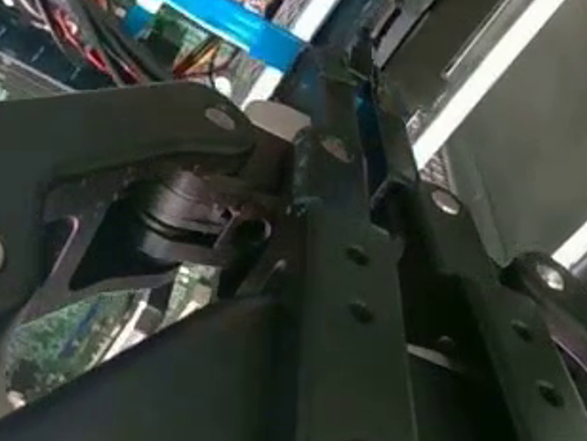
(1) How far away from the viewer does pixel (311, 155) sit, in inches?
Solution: 4.5 inches
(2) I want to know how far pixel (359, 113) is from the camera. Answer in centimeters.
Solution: 14.7 centimeters
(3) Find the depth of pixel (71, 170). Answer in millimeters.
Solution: 85 millimeters
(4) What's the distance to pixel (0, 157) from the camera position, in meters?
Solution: 0.081 meters
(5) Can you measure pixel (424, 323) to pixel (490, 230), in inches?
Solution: 5.9 inches
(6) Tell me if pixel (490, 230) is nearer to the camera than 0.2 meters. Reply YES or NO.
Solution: NO
